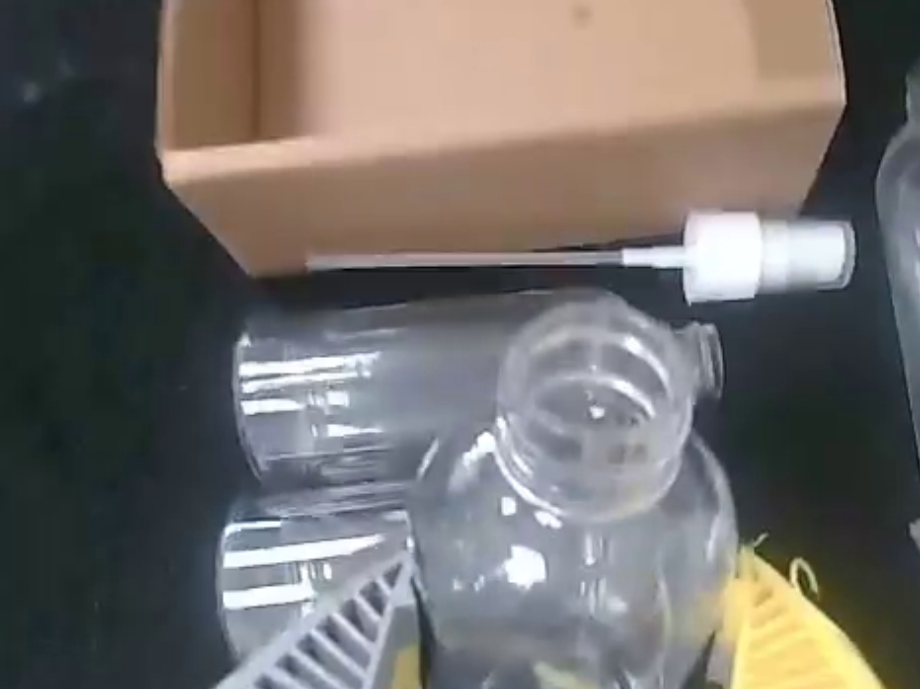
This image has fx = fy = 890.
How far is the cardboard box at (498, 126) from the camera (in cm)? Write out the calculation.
True size ~ 14.7 cm
Endpoints: (158, 126), (836, 126)
Size in the image = 836 - 158 = 678 px
Distance from the camera = focal length * true size / size in the image = 890 * 14.7 / 678 = 19.3 cm
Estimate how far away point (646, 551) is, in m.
0.10
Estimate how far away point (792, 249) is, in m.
0.21
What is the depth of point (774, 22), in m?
0.22
